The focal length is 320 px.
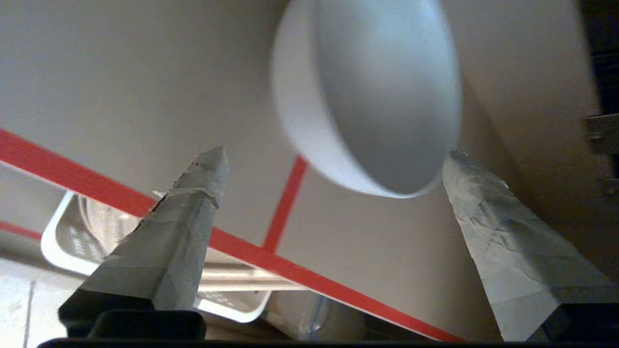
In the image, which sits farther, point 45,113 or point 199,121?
point 199,121

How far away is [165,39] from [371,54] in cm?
10.6

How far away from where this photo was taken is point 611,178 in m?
0.406

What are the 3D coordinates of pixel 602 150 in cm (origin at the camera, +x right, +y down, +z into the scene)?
(34.3, -3.3, 36.0)

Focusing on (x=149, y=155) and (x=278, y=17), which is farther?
(x=278, y=17)

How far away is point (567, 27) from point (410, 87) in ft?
0.619

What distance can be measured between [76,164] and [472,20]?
1.019 ft

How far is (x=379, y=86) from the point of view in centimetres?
17.9

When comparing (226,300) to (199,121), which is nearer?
(199,121)

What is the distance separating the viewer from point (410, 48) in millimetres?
174

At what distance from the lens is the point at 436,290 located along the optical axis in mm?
285

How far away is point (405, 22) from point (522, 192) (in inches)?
17.99

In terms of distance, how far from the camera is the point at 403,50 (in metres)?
0.174

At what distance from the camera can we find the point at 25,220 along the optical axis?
16.16 inches

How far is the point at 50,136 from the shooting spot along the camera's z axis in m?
0.104

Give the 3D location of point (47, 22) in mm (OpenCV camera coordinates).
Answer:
(-88, -52, 103)

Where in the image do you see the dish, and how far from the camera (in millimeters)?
(382, 96), 179 millimeters

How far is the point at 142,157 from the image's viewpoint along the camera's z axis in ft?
0.405
